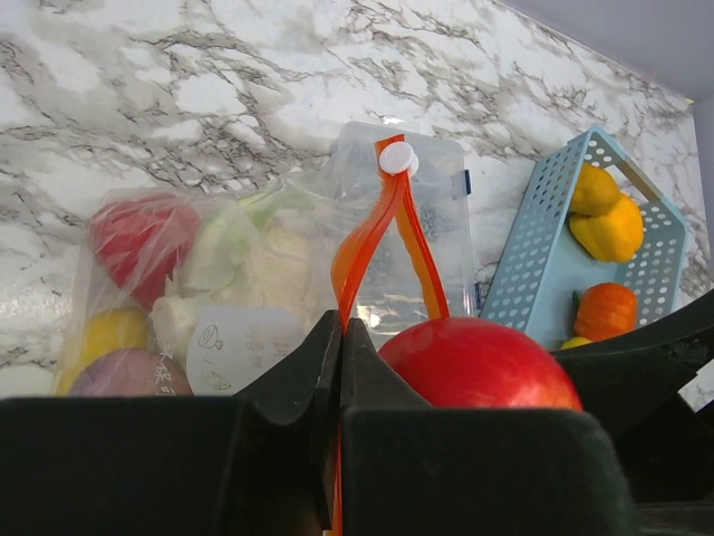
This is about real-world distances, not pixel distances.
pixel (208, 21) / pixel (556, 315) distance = 19.3 inches
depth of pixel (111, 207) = 12.8 inches
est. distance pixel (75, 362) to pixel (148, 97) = 8.4 inches
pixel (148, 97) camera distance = 13.9 inches
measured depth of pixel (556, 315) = 21.1 inches
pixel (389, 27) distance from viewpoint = 19.1 inches
